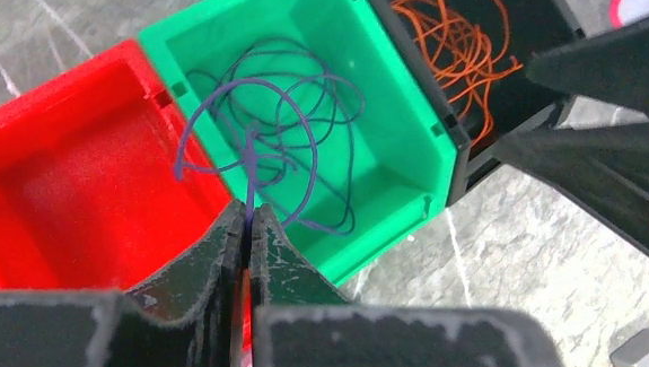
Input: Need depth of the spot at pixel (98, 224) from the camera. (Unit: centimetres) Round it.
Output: 29 cm.
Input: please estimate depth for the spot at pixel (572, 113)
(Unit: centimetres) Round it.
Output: 41 cm.
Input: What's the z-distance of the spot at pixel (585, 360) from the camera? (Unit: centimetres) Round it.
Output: 40 cm.
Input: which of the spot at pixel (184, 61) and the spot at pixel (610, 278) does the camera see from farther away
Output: The spot at pixel (610, 278).
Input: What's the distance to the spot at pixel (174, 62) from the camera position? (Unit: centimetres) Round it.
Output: 23 cm.
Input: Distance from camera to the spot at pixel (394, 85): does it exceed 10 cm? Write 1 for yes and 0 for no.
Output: 1
